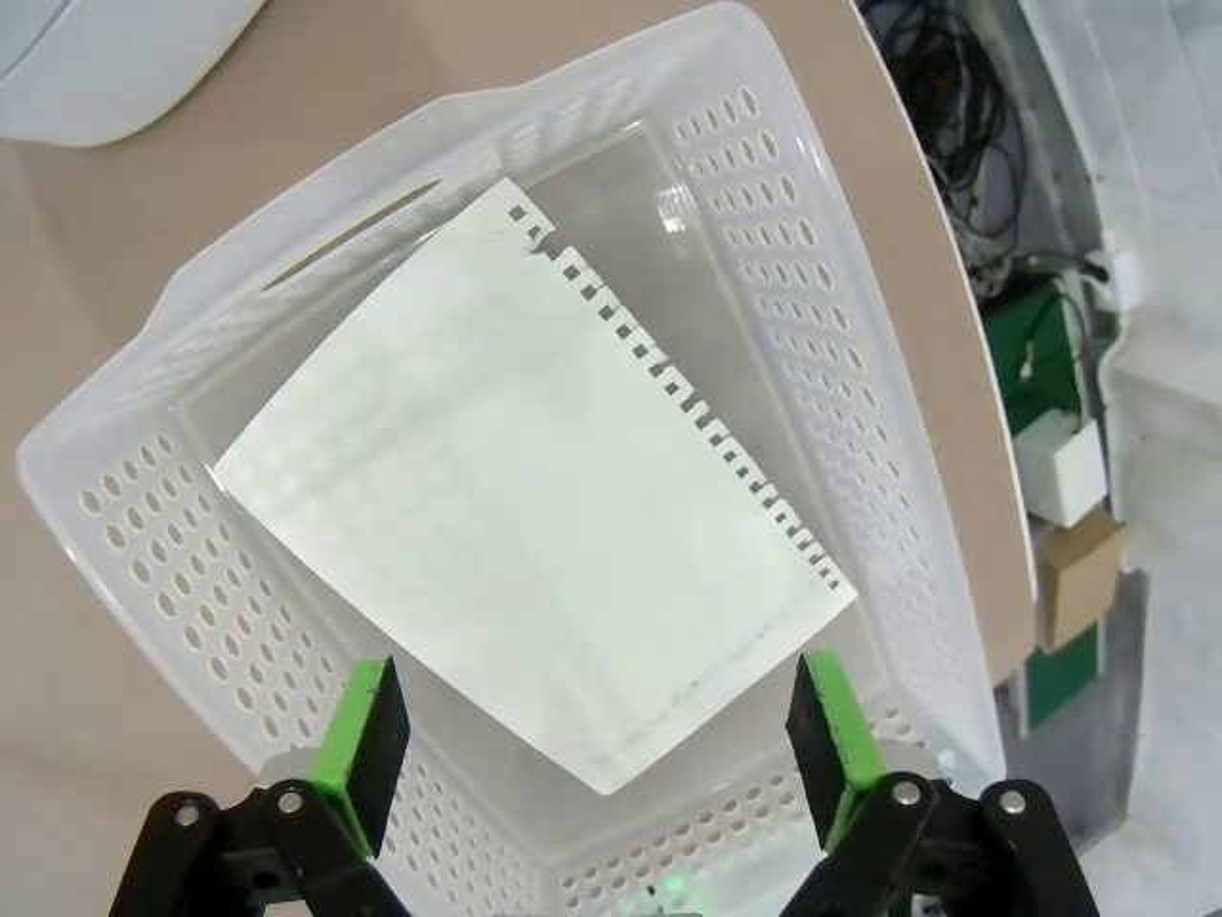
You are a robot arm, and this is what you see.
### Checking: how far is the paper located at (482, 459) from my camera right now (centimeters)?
22.8 cm.

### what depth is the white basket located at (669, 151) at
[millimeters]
201 mm.

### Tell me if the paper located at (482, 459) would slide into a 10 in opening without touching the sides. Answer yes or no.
Yes.

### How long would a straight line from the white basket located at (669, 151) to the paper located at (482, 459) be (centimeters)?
11.7 cm.

